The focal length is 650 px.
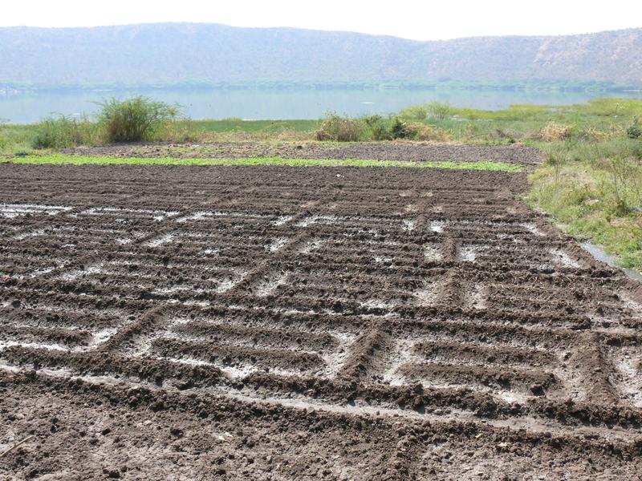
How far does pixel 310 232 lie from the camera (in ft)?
30.7

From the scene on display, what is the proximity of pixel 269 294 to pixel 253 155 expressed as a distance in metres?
14.2

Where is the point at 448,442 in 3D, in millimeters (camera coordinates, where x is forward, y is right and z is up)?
(3998, 779, -1241)

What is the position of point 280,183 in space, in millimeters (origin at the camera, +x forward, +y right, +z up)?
(14047, -872, 1235)

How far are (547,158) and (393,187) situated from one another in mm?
5612

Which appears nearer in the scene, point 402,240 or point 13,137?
point 402,240

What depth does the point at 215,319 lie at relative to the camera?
5.97m

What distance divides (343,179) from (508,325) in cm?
926

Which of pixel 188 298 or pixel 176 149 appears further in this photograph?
pixel 176 149

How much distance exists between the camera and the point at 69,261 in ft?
25.6

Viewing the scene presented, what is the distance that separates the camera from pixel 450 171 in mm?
16156

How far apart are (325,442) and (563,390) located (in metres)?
1.85

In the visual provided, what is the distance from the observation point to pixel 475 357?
5.18 m

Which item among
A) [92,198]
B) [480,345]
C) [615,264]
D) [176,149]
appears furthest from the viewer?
[176,149]

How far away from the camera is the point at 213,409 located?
4375 mm

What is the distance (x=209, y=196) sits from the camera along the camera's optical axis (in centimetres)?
1244

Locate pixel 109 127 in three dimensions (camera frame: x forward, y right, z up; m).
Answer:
(25.86, -8.38, 4.47)

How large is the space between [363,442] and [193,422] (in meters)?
1.12

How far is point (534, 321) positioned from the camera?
19.3ft

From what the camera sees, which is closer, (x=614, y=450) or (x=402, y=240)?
(x=614, y=450)

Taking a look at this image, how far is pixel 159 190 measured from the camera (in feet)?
42.9

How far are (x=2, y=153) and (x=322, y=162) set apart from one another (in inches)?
422

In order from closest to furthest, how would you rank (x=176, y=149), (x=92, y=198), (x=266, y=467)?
1. (x=266, y=467)
2. (x=92, y=198)
3. (x=176, y=149)
